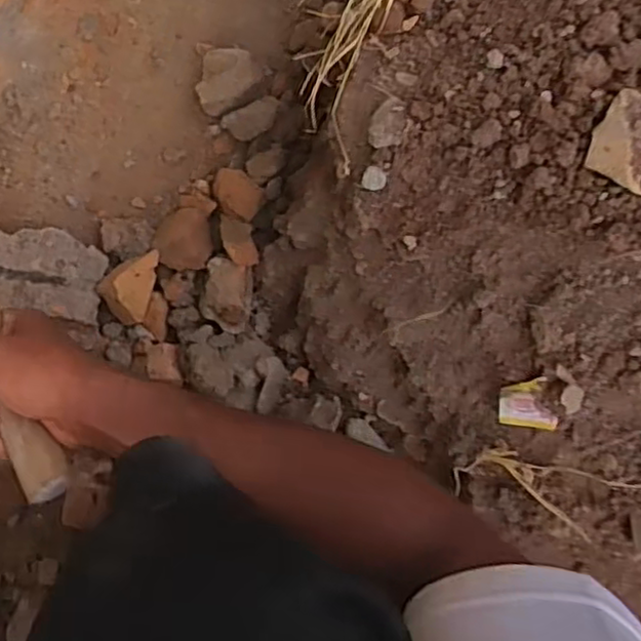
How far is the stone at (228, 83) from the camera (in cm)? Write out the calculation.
Edge pixels: (217, 47), (217, 118)
True size: about 7.0 cm
Size in the image = 118 - 47 = 71 px
Focal length: about 710 px
Distance = focal length * true size / size in the image = 710 * 7.0 / 71 = 70.0 cm
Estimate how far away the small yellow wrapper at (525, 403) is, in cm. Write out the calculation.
Edge pixels: (497, 419), (559, 419)
True size: about 4.0 cm
Size in the image = 559 - 497 = 62 px
Distance = focal length * true size / size in the image = 710 * 4.0 / 62 = 45.8 cm
